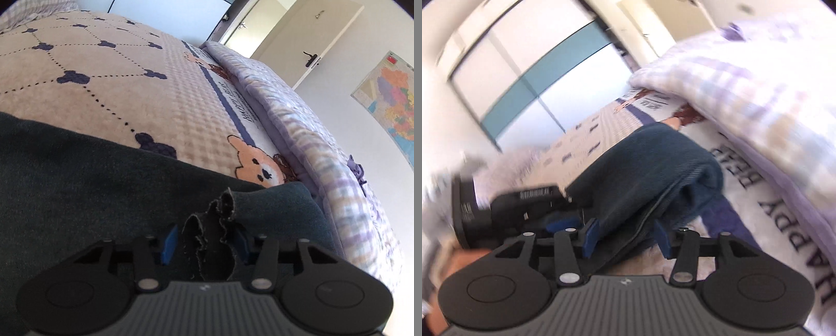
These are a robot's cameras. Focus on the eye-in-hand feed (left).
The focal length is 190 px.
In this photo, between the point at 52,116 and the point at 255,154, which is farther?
the point at 255,154

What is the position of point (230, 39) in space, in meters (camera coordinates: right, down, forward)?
(0.458, -2.586, 2.795)

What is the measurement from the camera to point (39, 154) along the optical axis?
11.4cm

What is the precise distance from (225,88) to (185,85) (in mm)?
202

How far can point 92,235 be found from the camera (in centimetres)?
11.9

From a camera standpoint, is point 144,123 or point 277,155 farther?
point 277,155

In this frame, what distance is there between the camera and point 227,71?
72.7cm

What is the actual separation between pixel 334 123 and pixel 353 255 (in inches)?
64.08

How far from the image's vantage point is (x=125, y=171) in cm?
15.6

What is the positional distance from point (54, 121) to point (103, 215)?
14.0cm

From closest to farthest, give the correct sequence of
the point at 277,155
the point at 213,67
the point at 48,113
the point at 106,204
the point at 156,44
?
1. the point at 106,204
2. the point at 48,113
3. the point at 277,155
4. the point at 156,44
5. the point at 213,67

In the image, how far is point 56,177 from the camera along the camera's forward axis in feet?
0.40

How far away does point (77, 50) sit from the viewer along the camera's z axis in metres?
0.30

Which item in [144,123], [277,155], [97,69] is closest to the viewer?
[144,123]

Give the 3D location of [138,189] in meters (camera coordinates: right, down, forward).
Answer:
(-0.058, 0.007, 0.161)

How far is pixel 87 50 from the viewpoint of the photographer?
0.32m

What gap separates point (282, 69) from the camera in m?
1.73

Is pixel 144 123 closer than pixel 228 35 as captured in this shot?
Yes

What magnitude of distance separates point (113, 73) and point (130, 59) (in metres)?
0.13

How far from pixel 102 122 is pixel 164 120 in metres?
0.10

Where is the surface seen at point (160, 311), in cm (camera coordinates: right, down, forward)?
(-1.3, 3.8, 4.6)

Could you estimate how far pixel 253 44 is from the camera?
8.949ft

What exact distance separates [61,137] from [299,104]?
93.4 cm
